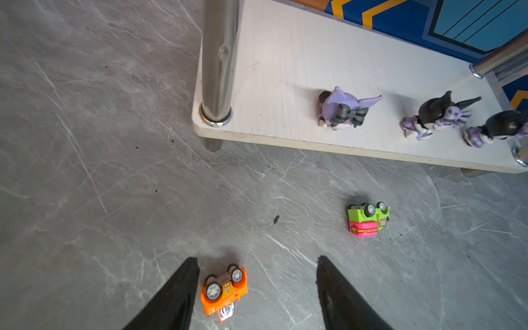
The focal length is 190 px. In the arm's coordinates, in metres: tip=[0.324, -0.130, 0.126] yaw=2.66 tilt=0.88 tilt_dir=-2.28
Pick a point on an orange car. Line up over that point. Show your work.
Orange car: at (224, 288)
Spot straight below the gripper: (226, 254)
Offset right in the image ≈ -0.004 m
Offset up in the image ≈ -0.023 m
Image right, in the arm's axes = (cos(yaw), sin(yaw)) = (cos(2.66), sin(2.66)) = (-0.886, 0.463)
Image up, in the arm's axes = (-sin(yaw), cos(yaw)) = (-0.463, -0.886)
Move = offset right · image right + offset up · image up = -0.004 · (-0.886, 0.463) + (-0.023) · (-0.463, -0.886) = (0.014, 0.019) m
Goal = tip + move = (0.324, -0.130) + (0.014, 0.019) = (0.338, -0.111) m
Distance to move = √(0.014² + 0.019²) = 0.024 m
Already lined up (within 0.02 m)? 0.024 ≥ 0.02, so no
